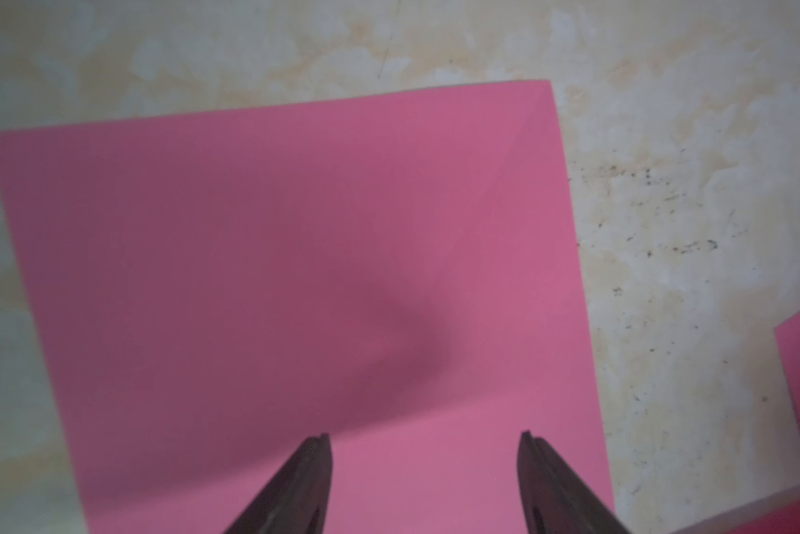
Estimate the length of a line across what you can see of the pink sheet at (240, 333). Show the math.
True size ≈ 18.6 cm
Edge pixels: (44, 354), (584, 299)
Size in pixels = √((584 − 44)² + (354 − 299)²) = 543 px
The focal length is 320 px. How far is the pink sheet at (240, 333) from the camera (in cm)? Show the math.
Depth = focal length × true size ÷ size in pixels = 320 × 18.6 ÷ 543 = 11.0 cm
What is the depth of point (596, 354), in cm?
13.8
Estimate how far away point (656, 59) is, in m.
0.143
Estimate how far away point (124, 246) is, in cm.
9.6
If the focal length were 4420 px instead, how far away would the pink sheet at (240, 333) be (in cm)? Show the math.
Depth = focal length × true size ÷ size in pixels = 4420 × 18.6 ÷ 543 = 151.4 cm
